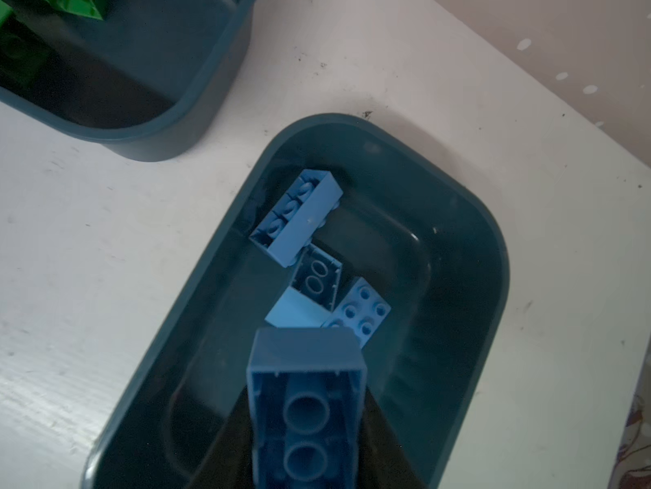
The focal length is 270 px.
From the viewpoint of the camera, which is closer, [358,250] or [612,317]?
[358,250]

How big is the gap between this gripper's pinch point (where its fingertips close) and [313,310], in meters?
0.076

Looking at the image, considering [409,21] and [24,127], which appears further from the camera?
[409,21]

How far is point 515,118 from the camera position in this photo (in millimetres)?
272

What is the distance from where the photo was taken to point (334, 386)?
7.6cm

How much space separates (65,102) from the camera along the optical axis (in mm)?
173

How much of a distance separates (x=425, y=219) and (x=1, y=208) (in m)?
0.287

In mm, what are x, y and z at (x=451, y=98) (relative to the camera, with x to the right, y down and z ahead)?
(112, -123, 254)

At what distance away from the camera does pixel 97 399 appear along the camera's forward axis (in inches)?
6.71

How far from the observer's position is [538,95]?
281mm

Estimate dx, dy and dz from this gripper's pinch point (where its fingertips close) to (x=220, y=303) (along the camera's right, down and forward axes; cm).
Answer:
(-6.6, -1.0, 9.4)

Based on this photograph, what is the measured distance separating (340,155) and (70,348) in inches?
8.40

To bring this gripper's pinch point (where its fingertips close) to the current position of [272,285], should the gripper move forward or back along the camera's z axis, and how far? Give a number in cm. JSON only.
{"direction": "forward", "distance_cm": 10.4}

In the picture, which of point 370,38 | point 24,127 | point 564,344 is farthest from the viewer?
point 564,344

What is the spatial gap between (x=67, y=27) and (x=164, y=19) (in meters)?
0.064

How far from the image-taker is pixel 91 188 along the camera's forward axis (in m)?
0.176

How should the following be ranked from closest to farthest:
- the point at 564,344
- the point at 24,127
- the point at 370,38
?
the point at 24,127
the point at 370,38
the point at 564,344

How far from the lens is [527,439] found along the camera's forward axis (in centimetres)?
24.9

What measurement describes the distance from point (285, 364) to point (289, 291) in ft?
0.324

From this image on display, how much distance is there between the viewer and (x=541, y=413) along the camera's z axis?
25.5cm

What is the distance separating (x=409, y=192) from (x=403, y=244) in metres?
0.049

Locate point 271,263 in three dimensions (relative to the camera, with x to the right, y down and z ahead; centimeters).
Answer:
(-4.1, 1.3, 20.0)

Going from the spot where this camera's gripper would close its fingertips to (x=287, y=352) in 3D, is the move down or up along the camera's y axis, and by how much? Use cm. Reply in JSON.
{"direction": "up", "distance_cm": 2.2}

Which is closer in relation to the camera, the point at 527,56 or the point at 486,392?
the point at 486,392

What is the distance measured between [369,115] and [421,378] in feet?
0.634

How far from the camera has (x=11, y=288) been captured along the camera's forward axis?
16.2 centimetres

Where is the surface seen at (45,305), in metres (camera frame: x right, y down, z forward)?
(-0.183, 0.037, 0.166)
